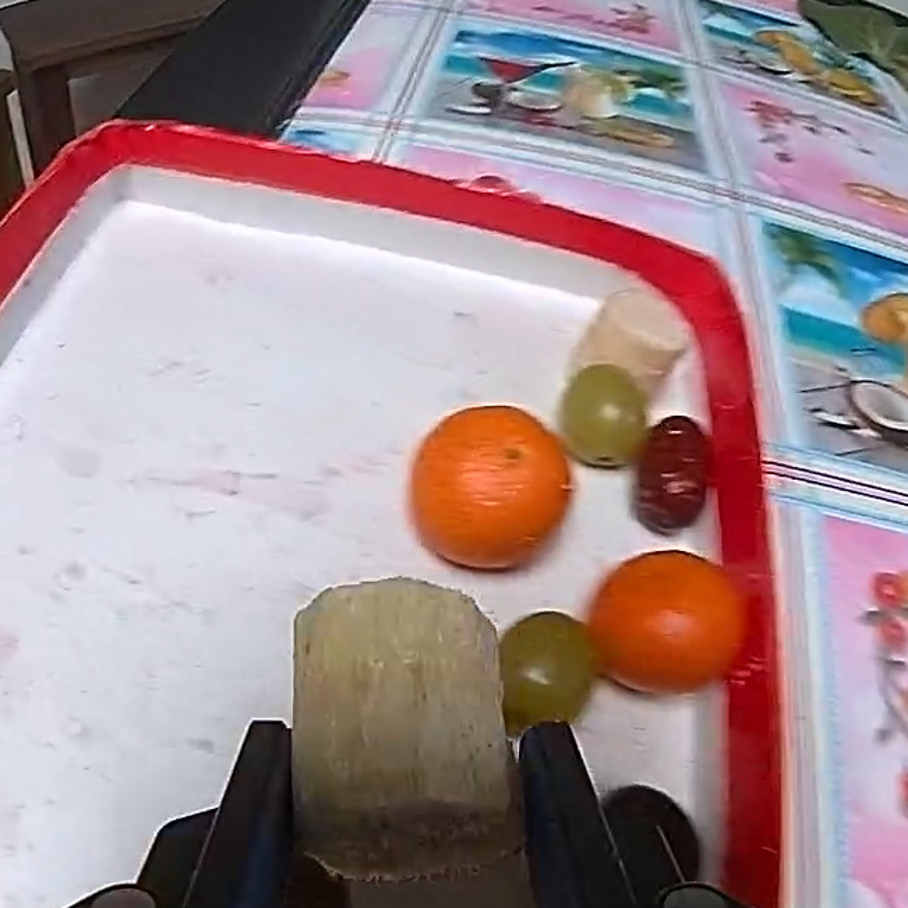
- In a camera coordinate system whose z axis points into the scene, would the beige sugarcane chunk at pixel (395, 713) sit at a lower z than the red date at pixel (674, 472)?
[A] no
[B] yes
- B
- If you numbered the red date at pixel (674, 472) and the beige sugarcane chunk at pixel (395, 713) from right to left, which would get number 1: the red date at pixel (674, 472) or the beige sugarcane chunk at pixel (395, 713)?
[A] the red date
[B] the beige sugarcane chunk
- A
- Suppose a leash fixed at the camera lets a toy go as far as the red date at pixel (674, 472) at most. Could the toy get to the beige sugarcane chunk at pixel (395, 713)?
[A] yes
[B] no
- A
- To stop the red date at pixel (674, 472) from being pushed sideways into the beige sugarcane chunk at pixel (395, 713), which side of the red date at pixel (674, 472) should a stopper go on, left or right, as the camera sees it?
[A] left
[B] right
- A
